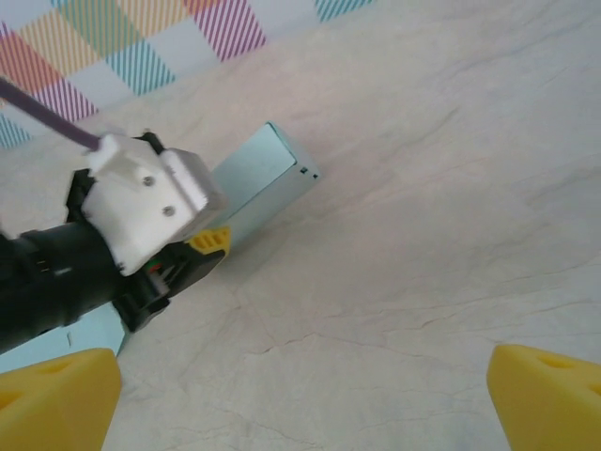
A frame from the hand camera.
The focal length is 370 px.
<question>From where this photo was taken, how far away is pixel x=29, y=245? Roughly is fine.</question>
<answer>Pixel x=29, y=245 sits about 0.20 metres away.</answer>
<question>In terms of distance to the camera, which is greater: pixel x=297, y=178 or pixel x=153, y=251?</question>
<answer>Pixel x=297, y=178 is deeper.</answer>
<question>How far is pixel x=287, y=301 located from pixel x=297, y=178? Roughly is fine.</question>
<answer>Close to 0.12 metres.</answer>
<question>I need the actual distance from pixel x=477, y=420 to pixel x=343, y=261, not the on-screen one. Roughly is fine.</question>
<answer>Roughly 0.16 metres in a straight line.</answer>
<question>Estimate how far from the lens pixel x=373, y=271 is. Roughly is fine.</question>
<answer>That's 0.33 metres.</answer>
